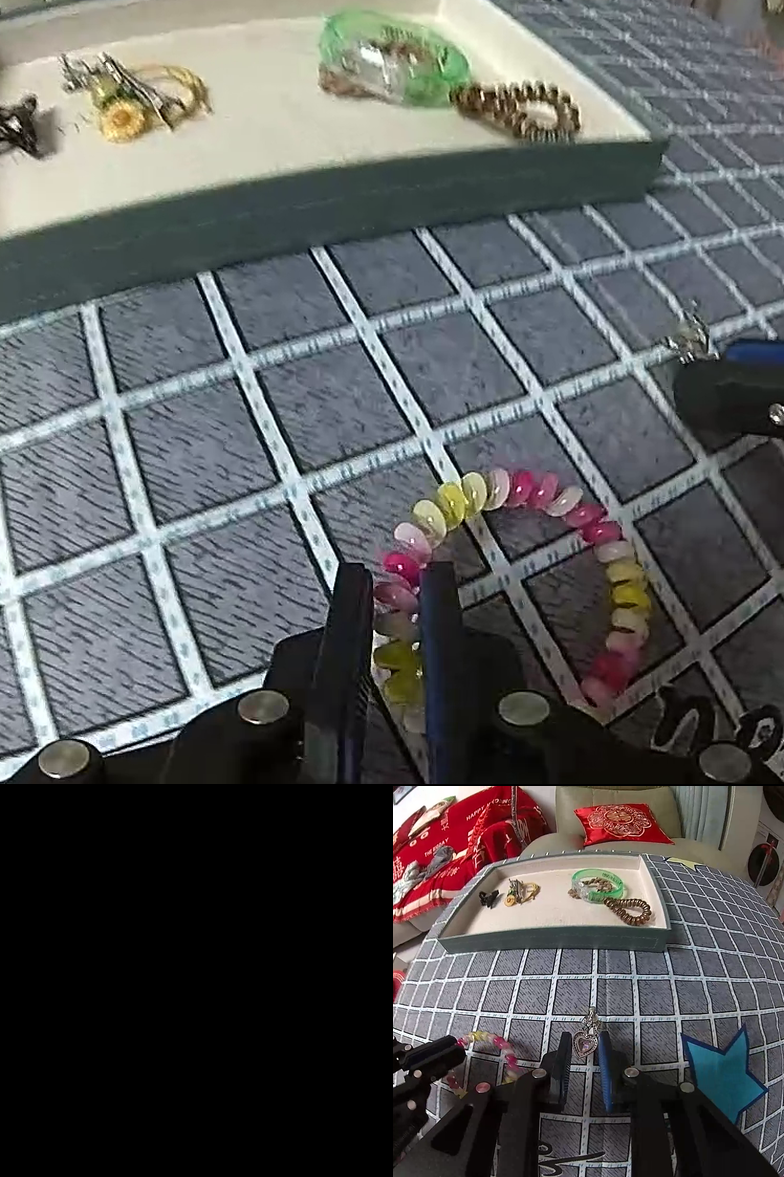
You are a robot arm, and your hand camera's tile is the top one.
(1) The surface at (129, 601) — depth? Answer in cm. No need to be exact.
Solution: 14 cm, roughly.
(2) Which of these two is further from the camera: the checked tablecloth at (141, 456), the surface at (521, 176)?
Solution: the surface at (521, 176)
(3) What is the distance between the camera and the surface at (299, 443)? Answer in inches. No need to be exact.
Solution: Maybe 7 in.
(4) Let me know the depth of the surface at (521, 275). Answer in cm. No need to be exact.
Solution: Estimated at 22 cm.
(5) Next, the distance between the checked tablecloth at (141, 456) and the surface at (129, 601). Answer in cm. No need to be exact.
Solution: roughly 4 cm
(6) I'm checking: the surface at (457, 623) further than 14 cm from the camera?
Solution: No.
